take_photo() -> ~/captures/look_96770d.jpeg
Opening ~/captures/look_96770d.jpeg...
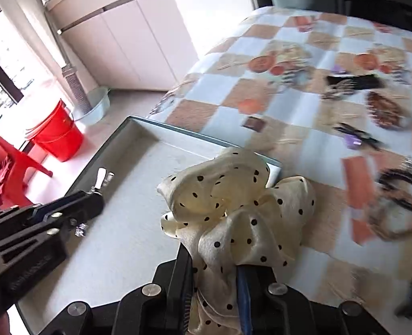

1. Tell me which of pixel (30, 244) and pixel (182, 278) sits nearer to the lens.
Pixel (182, 278)
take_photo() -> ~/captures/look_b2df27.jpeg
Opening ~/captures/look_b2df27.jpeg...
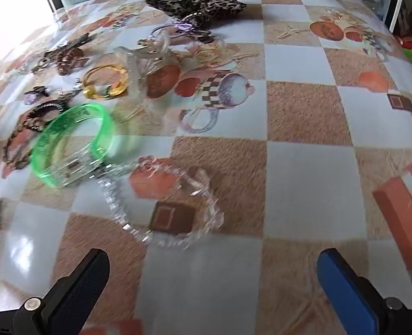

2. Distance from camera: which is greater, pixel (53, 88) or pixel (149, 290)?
Pixel (53, 88)
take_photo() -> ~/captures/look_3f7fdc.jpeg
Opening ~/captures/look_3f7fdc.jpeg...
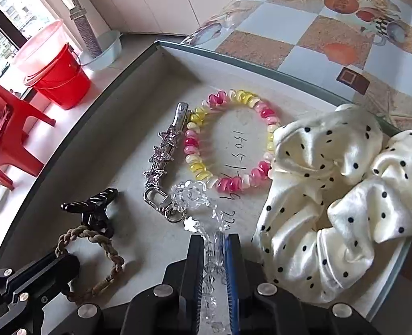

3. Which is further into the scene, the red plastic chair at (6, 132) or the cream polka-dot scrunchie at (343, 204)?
The red plastic chair
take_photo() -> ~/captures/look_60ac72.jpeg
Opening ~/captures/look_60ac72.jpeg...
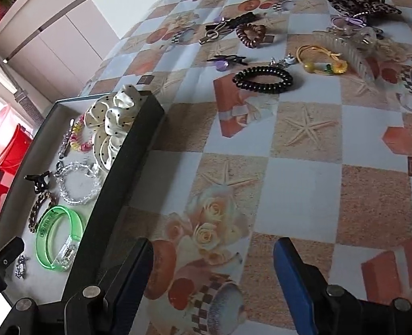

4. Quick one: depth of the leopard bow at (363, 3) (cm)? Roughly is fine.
24cm
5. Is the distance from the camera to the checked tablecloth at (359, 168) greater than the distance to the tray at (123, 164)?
Nope
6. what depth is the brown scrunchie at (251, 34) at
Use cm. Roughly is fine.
30cm
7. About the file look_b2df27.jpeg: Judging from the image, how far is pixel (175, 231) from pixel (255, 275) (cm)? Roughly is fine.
5cm
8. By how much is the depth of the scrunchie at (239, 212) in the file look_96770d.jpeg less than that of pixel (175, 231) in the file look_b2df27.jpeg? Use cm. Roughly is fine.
3cm
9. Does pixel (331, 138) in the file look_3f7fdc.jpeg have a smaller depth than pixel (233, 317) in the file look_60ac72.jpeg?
Yep
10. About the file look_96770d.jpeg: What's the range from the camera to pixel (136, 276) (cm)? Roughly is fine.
22cm
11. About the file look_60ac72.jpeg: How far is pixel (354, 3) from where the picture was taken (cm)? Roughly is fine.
24cm
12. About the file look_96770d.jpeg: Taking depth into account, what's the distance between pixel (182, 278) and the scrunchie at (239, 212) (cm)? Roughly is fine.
4cm
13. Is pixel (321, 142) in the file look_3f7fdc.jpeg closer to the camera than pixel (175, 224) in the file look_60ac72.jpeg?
Yep
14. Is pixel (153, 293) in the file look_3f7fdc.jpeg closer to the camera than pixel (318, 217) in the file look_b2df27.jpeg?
Yep
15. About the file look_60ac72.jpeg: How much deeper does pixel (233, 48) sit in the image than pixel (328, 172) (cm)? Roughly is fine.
13cm
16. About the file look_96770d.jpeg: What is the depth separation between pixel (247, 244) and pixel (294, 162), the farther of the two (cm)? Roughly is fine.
15cm
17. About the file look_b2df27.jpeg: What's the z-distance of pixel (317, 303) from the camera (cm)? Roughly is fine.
10cm
